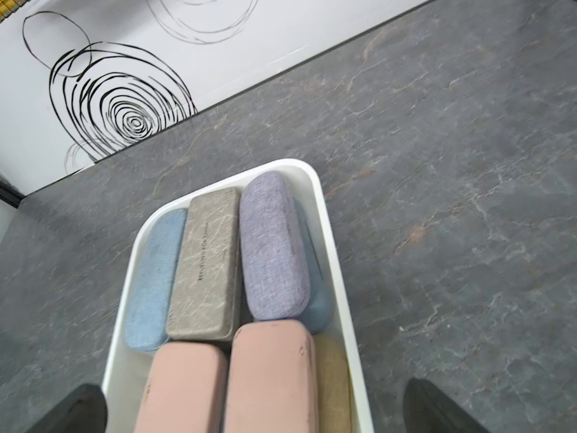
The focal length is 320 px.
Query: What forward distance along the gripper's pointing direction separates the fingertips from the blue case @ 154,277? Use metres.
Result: Close to 0.225 m.
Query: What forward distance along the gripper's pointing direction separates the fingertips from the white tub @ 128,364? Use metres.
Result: Close to 0.175 m.
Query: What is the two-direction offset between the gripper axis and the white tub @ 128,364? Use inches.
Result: You'd move 5.3 in to the left and 7.7 in down.
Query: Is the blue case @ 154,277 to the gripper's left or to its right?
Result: From what I can see, left.
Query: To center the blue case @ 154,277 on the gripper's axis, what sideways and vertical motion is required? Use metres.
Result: To line the gripper up with the blue case @ 154,277 in its own frame, it should move 0.113 m to the left and 0.127 m down.
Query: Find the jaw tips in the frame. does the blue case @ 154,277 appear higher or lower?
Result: The blue case @ 154,277 is higher in the frame.
